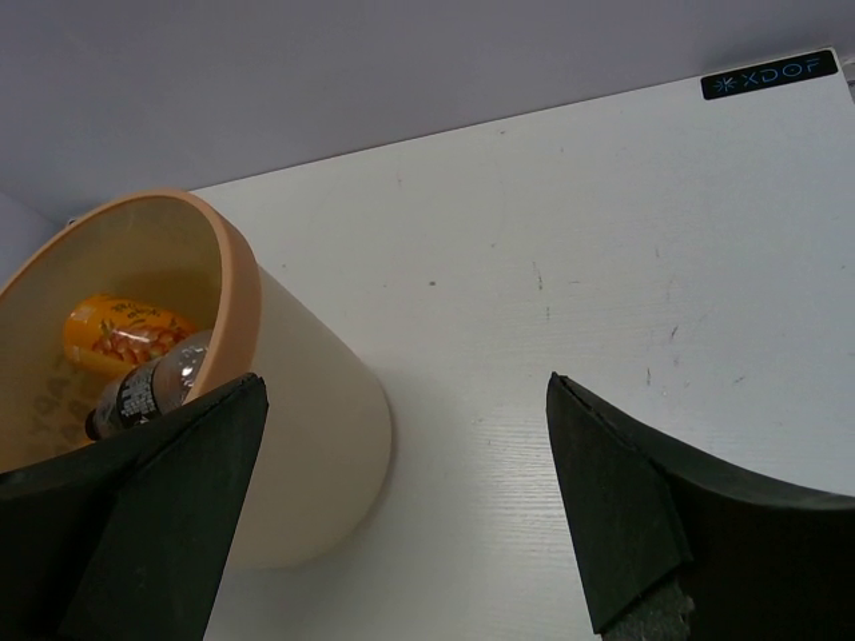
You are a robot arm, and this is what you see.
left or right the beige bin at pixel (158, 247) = left
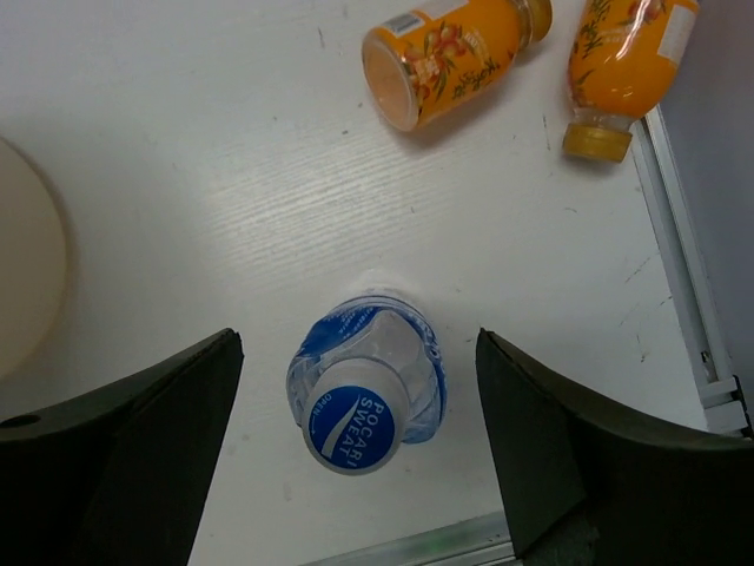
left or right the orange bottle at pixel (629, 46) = right
